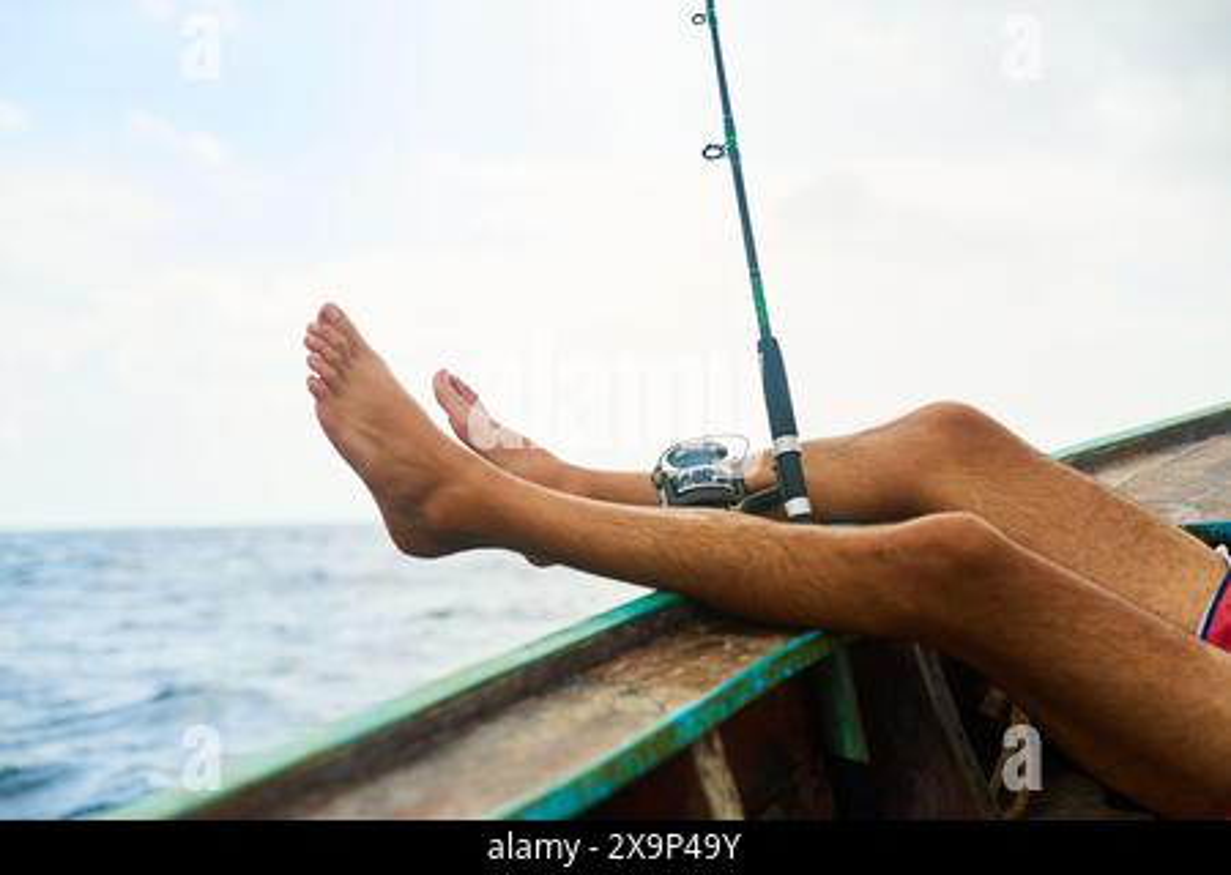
To grasp the rod grip at (783, 430), the gripper must open about 2.7 centimeters.
Measured end to end, the fishing reel at (712, 477) is approximately 14.1 centimeters.
